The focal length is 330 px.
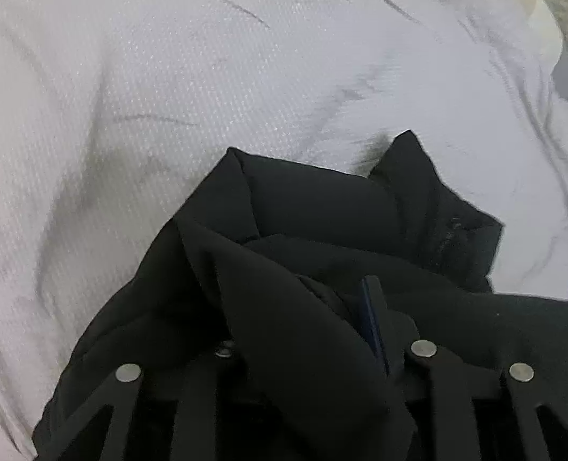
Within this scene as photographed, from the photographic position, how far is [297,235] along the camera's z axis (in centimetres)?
21.9

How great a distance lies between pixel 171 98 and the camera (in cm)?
21.3

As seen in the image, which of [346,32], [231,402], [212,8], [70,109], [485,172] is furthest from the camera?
[485,172]

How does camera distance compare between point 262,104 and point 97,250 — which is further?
point 262,104

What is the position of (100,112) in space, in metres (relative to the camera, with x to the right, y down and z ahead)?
(-0.129, -0.077, 0.189)

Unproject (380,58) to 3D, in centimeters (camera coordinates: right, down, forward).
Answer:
(10.4, -19.2, 31.6)

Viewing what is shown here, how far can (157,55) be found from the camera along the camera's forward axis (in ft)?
0.678

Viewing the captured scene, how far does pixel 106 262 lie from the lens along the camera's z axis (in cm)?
20.0

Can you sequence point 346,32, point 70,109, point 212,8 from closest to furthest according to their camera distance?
point 70,109
point 212,8
point 346,32

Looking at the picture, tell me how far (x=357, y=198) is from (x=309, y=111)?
0.096 m

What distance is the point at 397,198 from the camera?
266 millimetres

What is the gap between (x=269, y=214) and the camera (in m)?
0.211

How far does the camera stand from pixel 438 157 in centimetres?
36.2

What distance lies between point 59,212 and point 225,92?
152mm

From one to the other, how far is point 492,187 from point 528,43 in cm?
32.1

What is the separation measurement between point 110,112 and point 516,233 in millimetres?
593

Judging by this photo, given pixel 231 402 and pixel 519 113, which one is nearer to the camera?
pixel 231 402

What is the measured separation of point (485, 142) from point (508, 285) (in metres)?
0.245

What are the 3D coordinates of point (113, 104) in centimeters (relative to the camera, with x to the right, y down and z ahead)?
(-12.1, -8.3, 19.2)

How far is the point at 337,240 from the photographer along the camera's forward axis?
233 millimetres

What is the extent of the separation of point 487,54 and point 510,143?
0.536 feet

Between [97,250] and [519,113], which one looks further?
[519,113]

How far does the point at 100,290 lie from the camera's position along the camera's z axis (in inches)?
7.81
